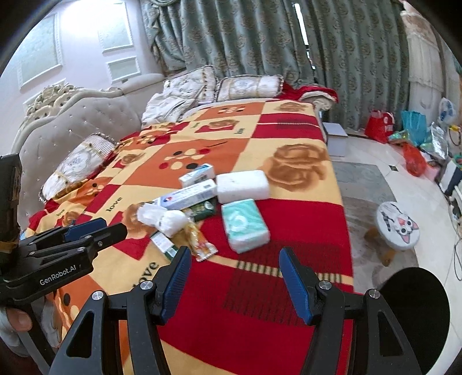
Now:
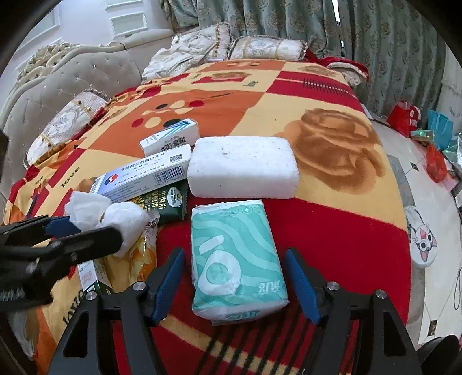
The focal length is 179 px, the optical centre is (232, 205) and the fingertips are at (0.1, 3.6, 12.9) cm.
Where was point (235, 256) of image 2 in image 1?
[244, 216]
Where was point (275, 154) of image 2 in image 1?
[258, 179]
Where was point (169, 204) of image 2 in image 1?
[206, 208]
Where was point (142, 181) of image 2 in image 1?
[190, 199]
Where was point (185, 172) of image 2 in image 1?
[214, 193]
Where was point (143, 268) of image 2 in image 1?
[197, 238]
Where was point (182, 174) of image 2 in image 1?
[212, 194]
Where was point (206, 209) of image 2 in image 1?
[228, 204]
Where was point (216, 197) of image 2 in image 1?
[231, 202]
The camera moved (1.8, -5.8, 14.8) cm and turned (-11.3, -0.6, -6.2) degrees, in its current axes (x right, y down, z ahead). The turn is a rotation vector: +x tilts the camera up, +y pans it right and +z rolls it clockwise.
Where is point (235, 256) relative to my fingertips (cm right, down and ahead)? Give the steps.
Match in image 1: (244, 216)
Lens distortion: small
Without the rotation = (244, 216) rotated by (11.3, 0.6, 6.2) degrees = (247, 182)
Parallax in y = 182 - 256 = -74 px
Pixels from centre = 182 - 205 = -23 px
Depth = (focal length * move down - pixels from centre * move ahead) / parallax = (179 * (-5.8) - (-23) * 14.8) / (-74) = (-1038.2 - (-340.4)) / (-74) = -697.8 / (-74) = 9.4 cm
Right of the camera = (x - centre x) * depth / focal length = (235 - 232) * 9.4 / 179 = 0.2 cm
Down from the camera = (y - centre y) * depth / focal length = (256 - 205) * 9.4 / 179 = 2.7 cm
Offset = (right, down, depth) - fingertips = (0.2, 2.7, 9.4) - (0.1, 3.6, 12.9) = (0.1, -0.9, -3.5) cm
Would closing now pinch that exact spot? maybe
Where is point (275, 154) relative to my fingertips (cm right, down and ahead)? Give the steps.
Match in image 1: (258, 179)
Lens distortion: too large to triangulate
Depth ~ 13.8 cm
Right of the camera ~ 3.5 cm
Down from the camera ~ -4.1 cm
Offset = (right, down, depth) - fingertips = (3.5, -4.1, 13.8) - (0.1, 3.6, 12.9) = (3.4, -7.7, 0.9) cm
Would closing now pinch that exact spot? no
